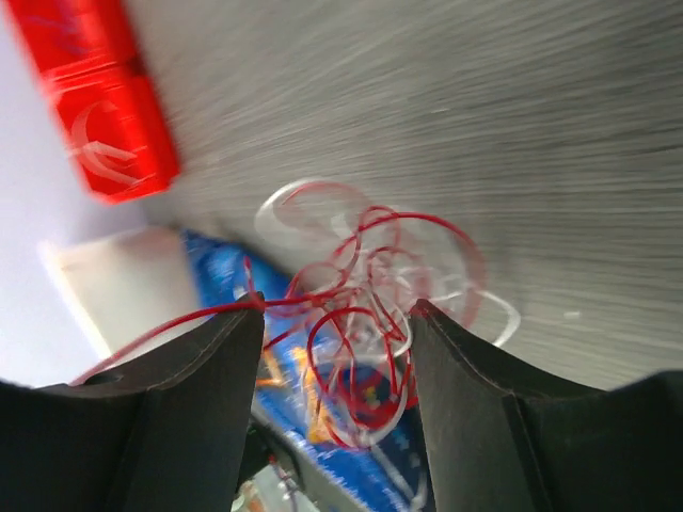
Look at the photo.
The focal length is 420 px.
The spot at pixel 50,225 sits 0.708 metres from the camera.
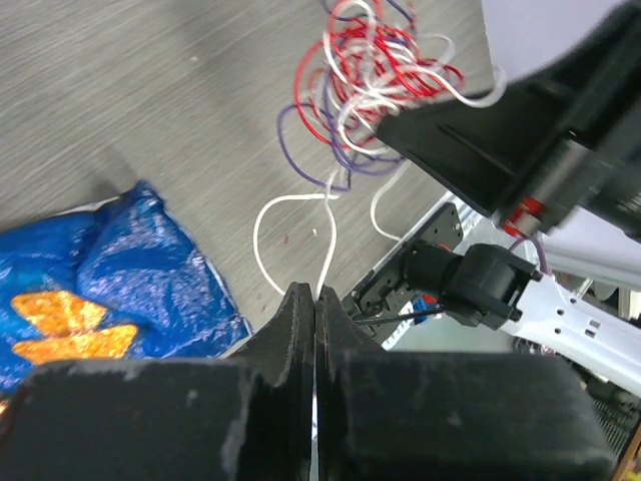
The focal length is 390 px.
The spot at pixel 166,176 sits 0.307 metres from the camera.
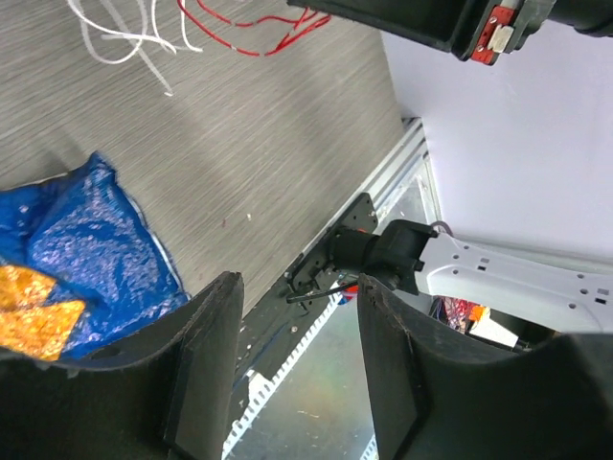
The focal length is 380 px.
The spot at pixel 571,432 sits 0.035 metres from the camera.
